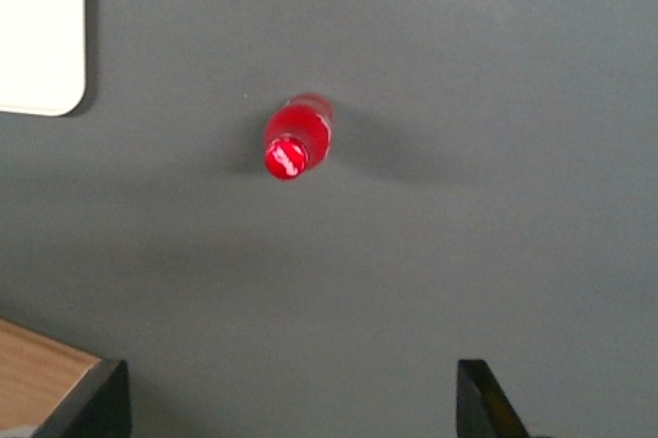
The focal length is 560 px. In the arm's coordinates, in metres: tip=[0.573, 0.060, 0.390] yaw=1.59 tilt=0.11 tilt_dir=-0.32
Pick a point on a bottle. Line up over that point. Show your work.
Bottle: at (297, 133)
Going straight down, the gripper lands at: (327, 140)
Gap right in the image ~ -0.015 m
Gap up in the image ~ 0.031 m
Image right, in the arm's axes = (cos(yaw), sin(yaw)) = (cos(1.59), sin(1.59)) = (-0.019, 1.000)
Image up, in the arm's axes = (-sin(yaw), cos(yaw)) = (-1.000, -0.019)
Move = gap right * image right + gap up * image up = -0.015 * (-0.019, 1.000) + 0.031 * (-1.000, -0.019) = (-0.031, -0.016) m
Target = tip + move = (0.573, 0.060) + (-0.031, -0.016) = (0.542, 0.044) m
Distance to move = sqrt((-0.031)**2 + (-0.016)**2) = 0.035 m
Lined up before the move (within 0.02 m)? 0.035 >= 0.02, so no
